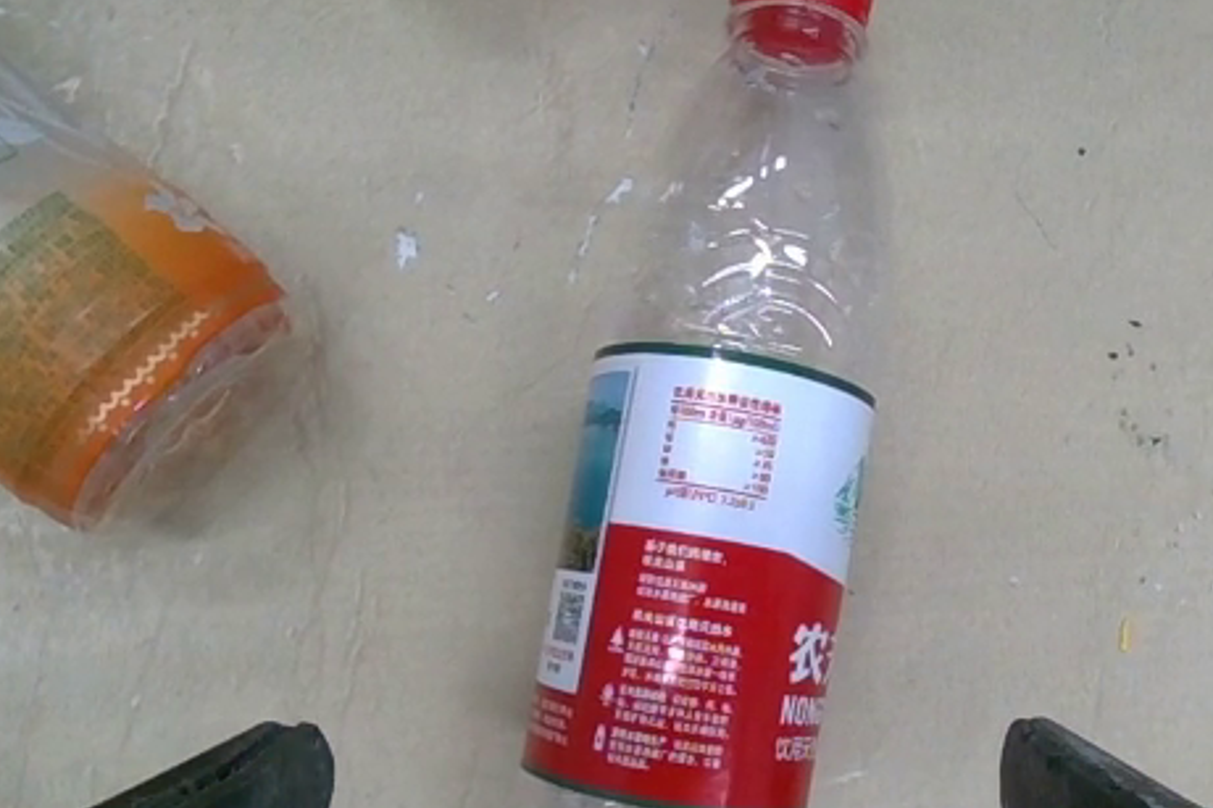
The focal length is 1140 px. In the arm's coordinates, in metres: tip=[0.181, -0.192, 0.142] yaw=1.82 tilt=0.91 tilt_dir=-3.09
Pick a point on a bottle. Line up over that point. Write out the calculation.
Bottle: at (727, 409)
Going straight down, the gripper lands at: (574, 695)
Error right in the image ≈ 0.028 m
Error up in the image ≈ 0.056 m
Image right, in the arm's axes = (cos(yaw), sin(yaw)) = (cos(1.82), sin(1.82)) = (-0.247, 0.969)
Image up, in the arm's axes = (-sin(yaw), cos(yaw)) = (-0.969, -0.247)
Move = error right × image right + error up × image up = 0.028 × (-0.247, 0.969) + 0.056 × (-0.969, -0.247) = (-0.061, 0.013) m
Target = tip + move = (0.181, -0.192) + (-0.061, 0.013) = (0.120, -0.179) m
Length of the move = √((-0.061)² + 0.013²) = 0.062 m
Lined up before moving (within 0.02 m)? 0.062 ≥ 0.02, so no
